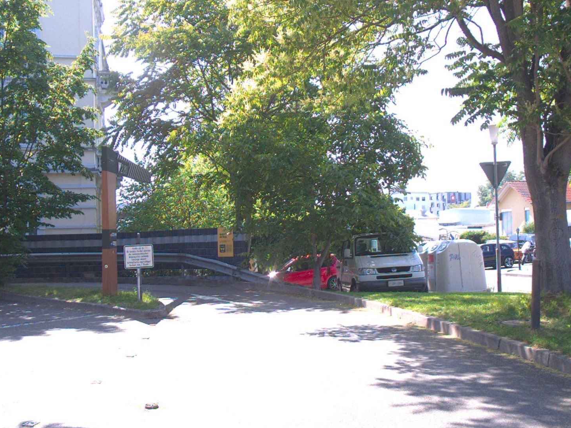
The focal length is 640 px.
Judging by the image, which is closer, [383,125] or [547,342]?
[547,342]

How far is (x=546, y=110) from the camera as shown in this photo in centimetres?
1055

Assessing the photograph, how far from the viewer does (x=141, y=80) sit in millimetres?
18334

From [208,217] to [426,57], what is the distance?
17664mm

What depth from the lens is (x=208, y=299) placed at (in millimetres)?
15254

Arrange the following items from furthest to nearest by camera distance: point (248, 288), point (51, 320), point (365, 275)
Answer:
point (248, 288) → point (365, 275) → point (51, 320)

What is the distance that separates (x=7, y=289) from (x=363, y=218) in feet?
30.6

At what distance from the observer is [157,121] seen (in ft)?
65.6

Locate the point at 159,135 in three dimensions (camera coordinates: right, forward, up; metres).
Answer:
(-4.06, 20.26, 2.39)

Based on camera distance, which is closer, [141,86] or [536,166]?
[536,166]

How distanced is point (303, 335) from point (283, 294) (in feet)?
20.0

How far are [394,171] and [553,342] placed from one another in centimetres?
1073

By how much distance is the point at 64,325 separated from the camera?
456 inches

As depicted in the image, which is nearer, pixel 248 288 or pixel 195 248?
pixel 248 288

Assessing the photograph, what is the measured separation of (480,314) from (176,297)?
833 centimetres

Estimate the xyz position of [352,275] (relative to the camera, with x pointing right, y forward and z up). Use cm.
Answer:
(182, 1750, -162)

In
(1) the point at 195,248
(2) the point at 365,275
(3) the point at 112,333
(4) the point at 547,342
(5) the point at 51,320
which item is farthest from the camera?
(1) the point at 195,248

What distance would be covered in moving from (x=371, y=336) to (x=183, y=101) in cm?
1237

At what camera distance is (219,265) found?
18.8 meters

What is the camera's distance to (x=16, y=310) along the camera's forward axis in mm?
13810

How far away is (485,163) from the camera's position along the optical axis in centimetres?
1787

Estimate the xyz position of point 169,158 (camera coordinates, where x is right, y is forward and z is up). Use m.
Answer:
(-4.15, 22.59, 1.90)

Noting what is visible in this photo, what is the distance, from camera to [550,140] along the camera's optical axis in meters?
10.0
